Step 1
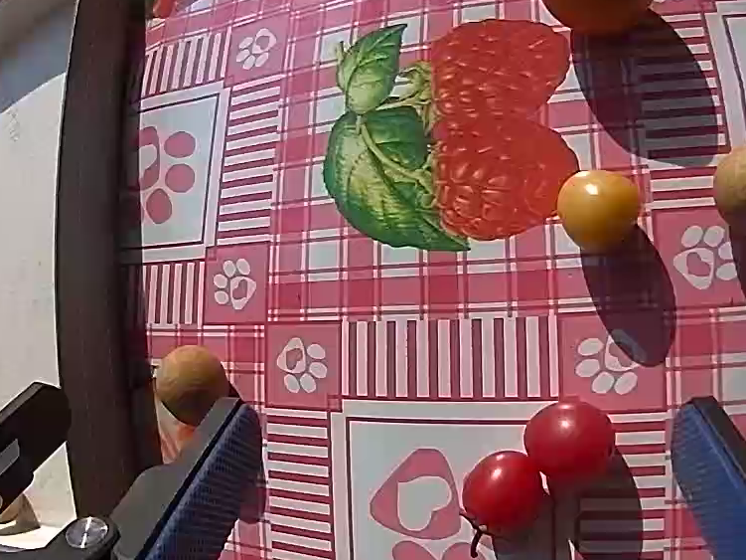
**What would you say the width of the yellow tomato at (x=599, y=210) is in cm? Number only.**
2.3

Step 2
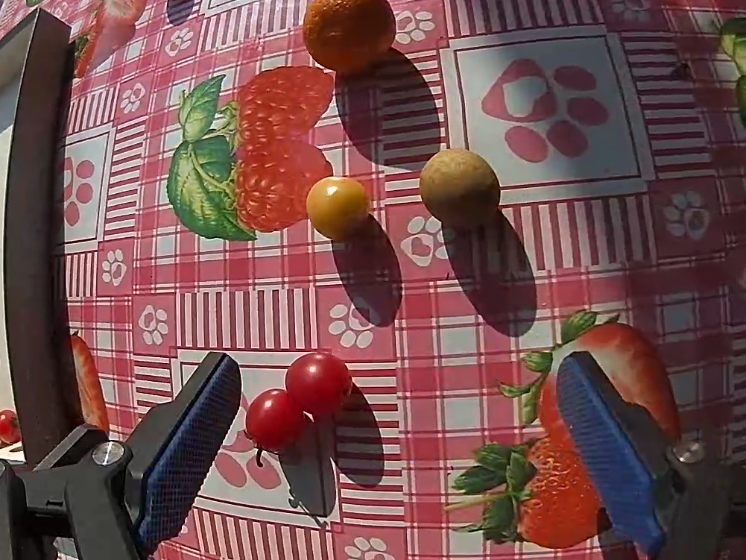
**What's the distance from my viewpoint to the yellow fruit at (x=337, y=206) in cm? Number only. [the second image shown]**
15.7

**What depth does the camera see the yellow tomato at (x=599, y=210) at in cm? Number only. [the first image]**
15.8

